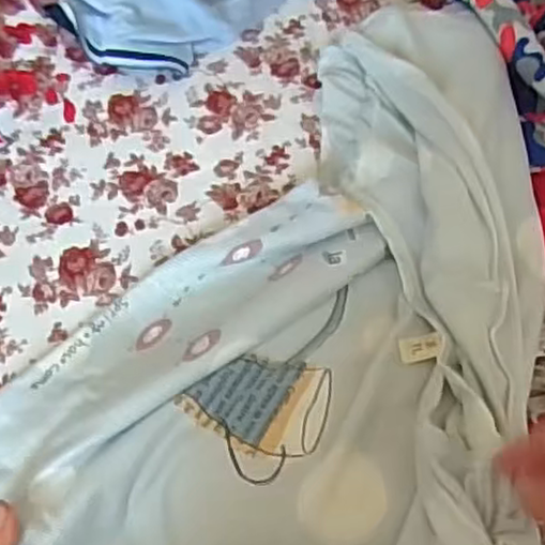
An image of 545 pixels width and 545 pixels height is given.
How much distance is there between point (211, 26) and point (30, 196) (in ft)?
0.689

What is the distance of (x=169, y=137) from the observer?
1.898 ft

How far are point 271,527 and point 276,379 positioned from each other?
91 millimetres

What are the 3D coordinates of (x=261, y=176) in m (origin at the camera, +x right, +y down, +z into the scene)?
(-0.008, -0.072, 0.562)

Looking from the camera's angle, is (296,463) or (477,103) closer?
(296,463)

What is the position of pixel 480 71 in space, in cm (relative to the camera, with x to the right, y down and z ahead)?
(15.7, -15.1, 56.5)

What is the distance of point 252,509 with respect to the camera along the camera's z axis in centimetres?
43.0

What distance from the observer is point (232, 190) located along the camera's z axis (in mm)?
556

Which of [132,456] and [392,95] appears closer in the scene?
[132,456]

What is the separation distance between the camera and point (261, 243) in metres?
0.506

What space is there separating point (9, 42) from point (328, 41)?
0.269 meters

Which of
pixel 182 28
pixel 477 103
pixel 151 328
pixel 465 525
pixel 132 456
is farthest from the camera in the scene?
pixel 182 28

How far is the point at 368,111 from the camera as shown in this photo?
0.575 metres

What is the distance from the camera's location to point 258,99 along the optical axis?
0.599 m

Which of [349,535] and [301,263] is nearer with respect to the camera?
[349,535]

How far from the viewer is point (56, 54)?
24.62 inches

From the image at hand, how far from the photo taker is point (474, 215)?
497 millimetres

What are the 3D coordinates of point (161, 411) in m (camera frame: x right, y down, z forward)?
(-0.068, 0.085, 0.445)

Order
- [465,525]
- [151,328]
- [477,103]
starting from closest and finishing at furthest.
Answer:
[465,525] < [151,328] < [477,103]

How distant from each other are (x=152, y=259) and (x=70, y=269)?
5.7cm

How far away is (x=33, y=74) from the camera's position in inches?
24.10

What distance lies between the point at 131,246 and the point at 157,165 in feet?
0.243

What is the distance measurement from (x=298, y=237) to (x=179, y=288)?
0.089 meters
